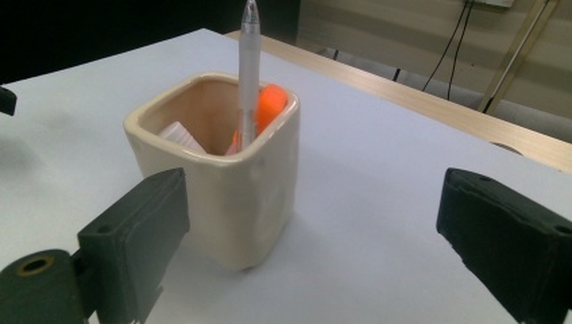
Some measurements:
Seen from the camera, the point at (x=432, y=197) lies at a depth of 26 centimeters.
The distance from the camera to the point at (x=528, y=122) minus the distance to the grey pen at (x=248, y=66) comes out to 135 centimeters.
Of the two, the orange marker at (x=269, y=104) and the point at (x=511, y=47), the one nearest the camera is the orange marker at (x=269, y=104).
